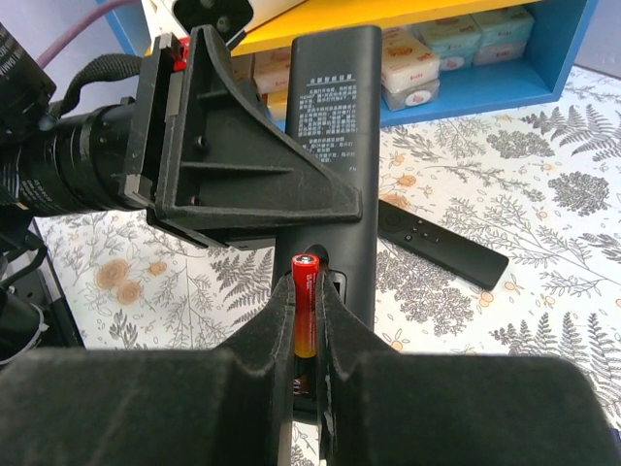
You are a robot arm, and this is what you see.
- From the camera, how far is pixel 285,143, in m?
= 0.17
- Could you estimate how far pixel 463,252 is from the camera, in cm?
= 36
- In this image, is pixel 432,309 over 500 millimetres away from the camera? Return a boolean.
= False
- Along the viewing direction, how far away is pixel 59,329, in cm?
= 40
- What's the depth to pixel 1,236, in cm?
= 22
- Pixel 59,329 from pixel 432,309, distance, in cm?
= 38
